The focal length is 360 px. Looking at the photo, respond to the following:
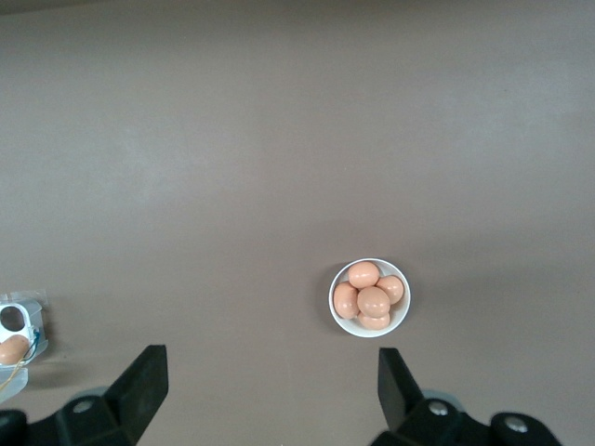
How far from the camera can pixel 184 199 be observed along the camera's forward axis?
1.835 feet

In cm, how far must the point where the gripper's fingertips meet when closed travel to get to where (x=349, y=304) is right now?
37.1

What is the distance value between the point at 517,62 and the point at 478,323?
0.405 m

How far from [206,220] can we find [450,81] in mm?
427

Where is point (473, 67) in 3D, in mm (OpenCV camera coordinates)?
(260, -235, 533)

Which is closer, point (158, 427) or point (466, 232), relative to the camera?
point (466, 232)

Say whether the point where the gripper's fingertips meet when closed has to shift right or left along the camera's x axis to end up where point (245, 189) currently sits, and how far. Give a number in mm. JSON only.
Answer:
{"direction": "left", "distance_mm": 72}

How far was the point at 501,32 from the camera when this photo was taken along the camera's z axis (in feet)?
1.732

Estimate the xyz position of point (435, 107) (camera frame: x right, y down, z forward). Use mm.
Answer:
(205, -177, 540)

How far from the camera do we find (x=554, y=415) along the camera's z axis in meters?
0.586

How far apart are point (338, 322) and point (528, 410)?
0.360 meters

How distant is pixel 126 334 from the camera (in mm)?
583

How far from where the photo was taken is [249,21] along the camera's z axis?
53.0 cm

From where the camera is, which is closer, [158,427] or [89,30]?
[89,30]

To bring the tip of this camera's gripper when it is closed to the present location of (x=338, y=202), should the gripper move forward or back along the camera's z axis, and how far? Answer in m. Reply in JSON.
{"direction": "forward", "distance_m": 0.393}

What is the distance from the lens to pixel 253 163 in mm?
552

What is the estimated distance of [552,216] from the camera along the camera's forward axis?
0.555 meters

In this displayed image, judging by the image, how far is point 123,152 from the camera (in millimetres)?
553

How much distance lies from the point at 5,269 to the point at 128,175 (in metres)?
0.258

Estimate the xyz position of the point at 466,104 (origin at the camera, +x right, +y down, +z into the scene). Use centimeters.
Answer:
(25.1, -18.1, 53.9)

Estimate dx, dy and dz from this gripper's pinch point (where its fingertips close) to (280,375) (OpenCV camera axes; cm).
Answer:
(-2.1, 18.8, 42.3)

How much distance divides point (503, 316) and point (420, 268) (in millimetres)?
157

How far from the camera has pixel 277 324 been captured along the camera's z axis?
0.578m

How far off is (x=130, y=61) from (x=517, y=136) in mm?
597
